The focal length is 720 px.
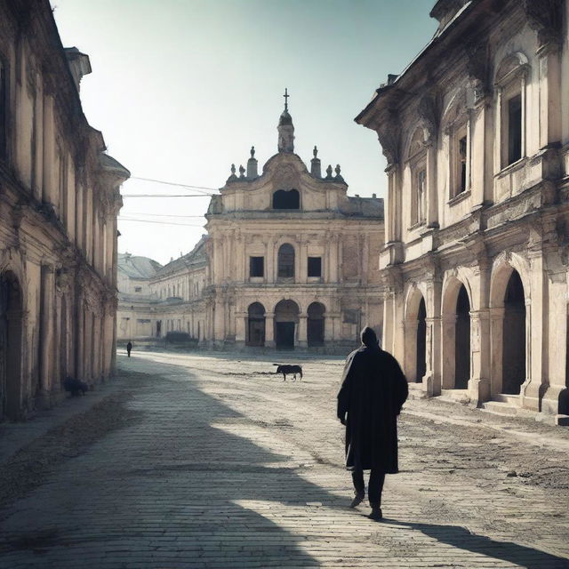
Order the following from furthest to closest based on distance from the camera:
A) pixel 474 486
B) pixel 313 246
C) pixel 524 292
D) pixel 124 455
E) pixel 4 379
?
pixel 313 246 → pixel 524 292 → pixel 4 379 → pixel 124 455 → pixel 474 486

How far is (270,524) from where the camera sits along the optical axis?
6.06 m

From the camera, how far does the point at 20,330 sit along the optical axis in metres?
13.1

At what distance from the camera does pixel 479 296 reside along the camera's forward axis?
16312 mm

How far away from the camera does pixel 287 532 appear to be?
5852mm

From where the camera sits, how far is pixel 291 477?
8273 millimetres

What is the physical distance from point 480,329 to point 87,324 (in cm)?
1257

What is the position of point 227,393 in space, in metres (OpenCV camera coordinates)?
(-1.64, 3.11, 20.45)

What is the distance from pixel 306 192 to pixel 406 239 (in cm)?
3240

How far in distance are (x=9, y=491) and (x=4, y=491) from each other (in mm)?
53

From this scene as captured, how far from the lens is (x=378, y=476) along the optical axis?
21.1 ft

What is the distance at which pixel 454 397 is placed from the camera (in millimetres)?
17578

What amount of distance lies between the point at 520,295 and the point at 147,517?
40.1 ft

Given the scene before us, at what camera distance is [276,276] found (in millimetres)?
52969

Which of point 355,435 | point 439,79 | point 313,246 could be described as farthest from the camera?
point 313,246

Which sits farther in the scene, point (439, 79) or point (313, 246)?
point (313, 246)

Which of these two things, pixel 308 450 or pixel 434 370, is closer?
pixel 308 450

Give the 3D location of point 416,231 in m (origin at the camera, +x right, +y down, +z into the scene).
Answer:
(3.83, -1.54, 20.83)

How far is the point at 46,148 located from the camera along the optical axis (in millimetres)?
15859

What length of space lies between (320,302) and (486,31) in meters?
37.8

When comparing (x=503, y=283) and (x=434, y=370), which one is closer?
(x=503, y=283)

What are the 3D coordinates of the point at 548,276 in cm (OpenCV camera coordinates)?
(493, -16, 1341)

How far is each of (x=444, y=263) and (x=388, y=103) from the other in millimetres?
5698
